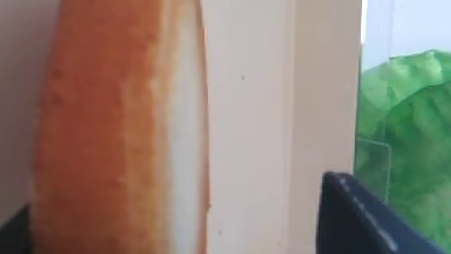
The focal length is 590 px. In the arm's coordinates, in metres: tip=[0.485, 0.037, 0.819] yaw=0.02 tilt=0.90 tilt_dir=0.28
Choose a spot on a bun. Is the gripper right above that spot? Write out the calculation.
Bun: pixel (119, 158)
Going straight down, the gripper lands at: (70, 151)
Error right in the image ≈ -0.038 m (measured parallel to the ground, though from here the point appears right of the landing spot)
Error up in the image ≈ 0.022 m
Image right, in the arm's axes = (cos(yaw), sin(yaw)) = (cos(0.02), sin(0.02)) = (1.000, 0.020)
Image up, in the arm's axes = (-sin(yaw), cos(yaw)) = (-0.020, 1.000)
Move = error right × image right + error up × image up = -0.038 × (1.000, 0.020) + 0.022 × (-0.020, 1.000) = (-0.038, 0.021) m
New position = tip + move = (0.485, 0.037) + (-0.038, 0.021) = (0.447, 0.058) m
Length of the move = √((-0.038)² + 0.021²) = 0.043 m
Lined up (within 0.02 m)? 0.043 ≥ 0.02, so no
